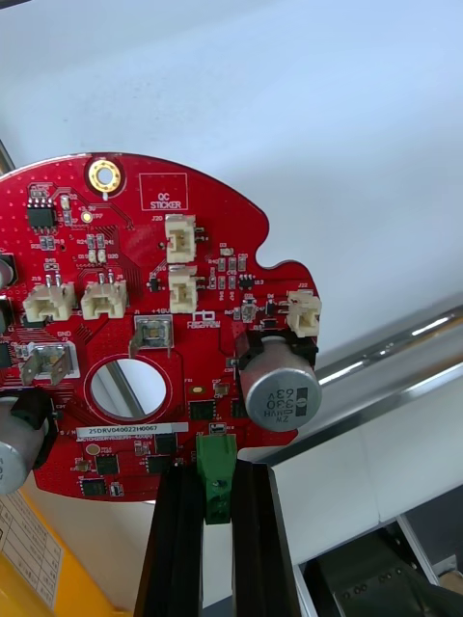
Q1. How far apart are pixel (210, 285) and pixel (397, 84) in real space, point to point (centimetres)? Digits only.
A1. 16.2

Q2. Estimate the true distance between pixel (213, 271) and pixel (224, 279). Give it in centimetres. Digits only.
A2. 0.3

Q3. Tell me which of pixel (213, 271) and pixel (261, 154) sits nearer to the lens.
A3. pixel (213, 271)

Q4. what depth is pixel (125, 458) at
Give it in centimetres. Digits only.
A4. 10.7

